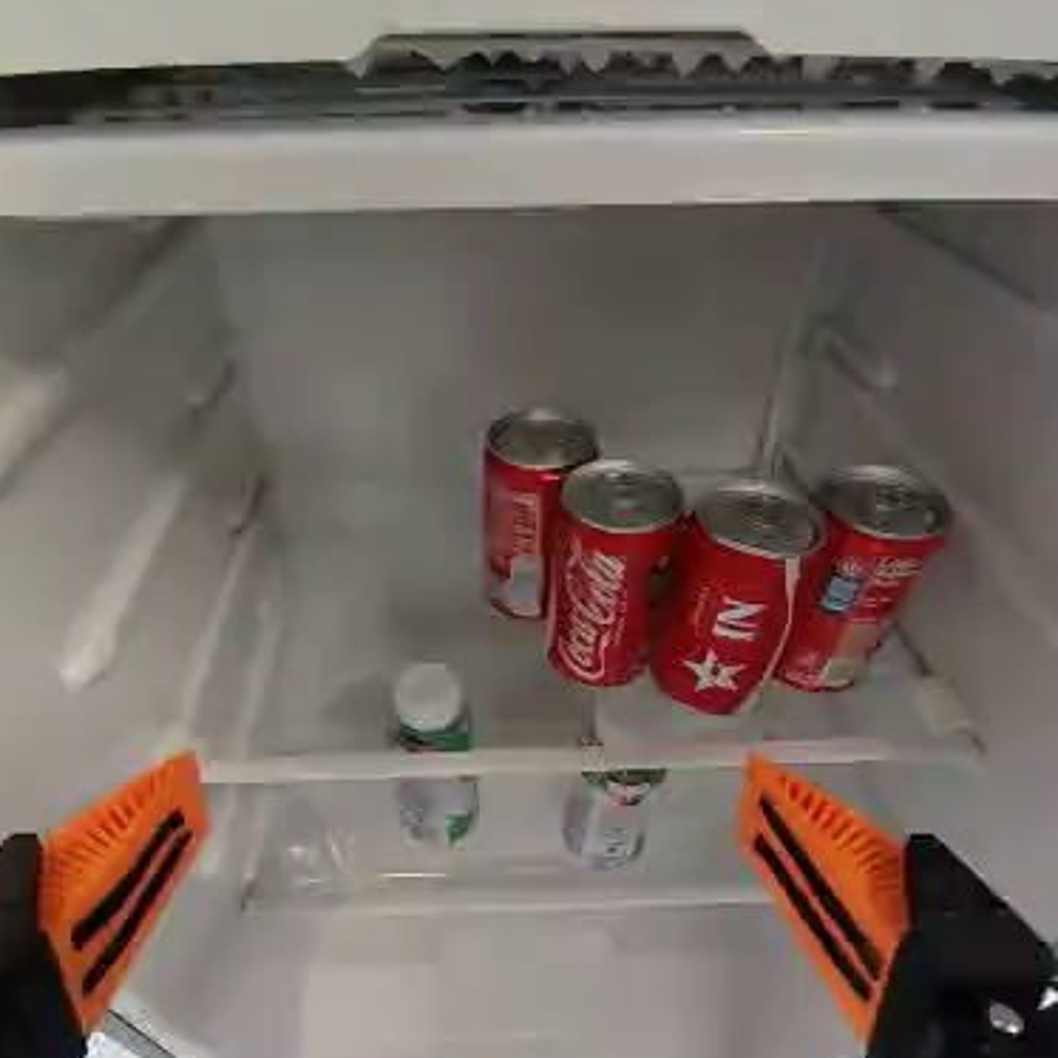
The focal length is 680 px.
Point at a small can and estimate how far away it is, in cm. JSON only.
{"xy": [883, 514], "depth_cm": 28.7}
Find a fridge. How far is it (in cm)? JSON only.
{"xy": [26, 460], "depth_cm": 23.4}
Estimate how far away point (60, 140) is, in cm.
15.0
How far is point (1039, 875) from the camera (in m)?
0.29
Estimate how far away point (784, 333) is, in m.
0.45
